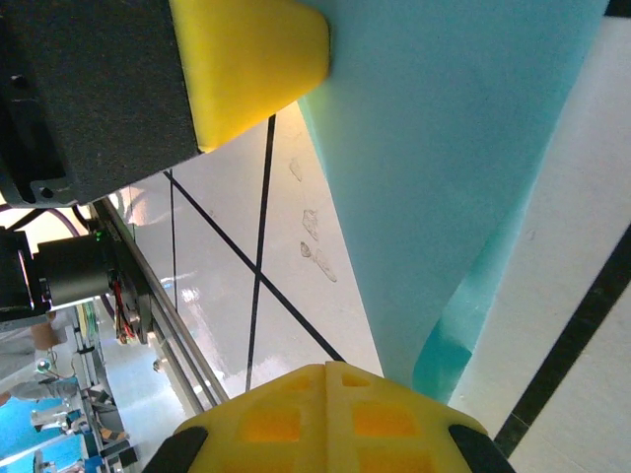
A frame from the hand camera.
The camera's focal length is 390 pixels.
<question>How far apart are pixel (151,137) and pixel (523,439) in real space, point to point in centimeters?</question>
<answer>9.8 centimetres.</answer>
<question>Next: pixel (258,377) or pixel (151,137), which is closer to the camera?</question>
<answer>Pixel (151,137).</answer>
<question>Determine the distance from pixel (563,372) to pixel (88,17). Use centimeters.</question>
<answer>10.6 centimetres.</answer>
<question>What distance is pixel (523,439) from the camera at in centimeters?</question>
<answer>7.7 centimetres.</answer>
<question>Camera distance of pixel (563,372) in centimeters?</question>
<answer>6.8 centimetres.</answer>
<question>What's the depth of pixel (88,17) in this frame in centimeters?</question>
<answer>7.0 centimetres.</answer>
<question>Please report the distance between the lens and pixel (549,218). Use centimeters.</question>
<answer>6.5 centimetres.</answer>
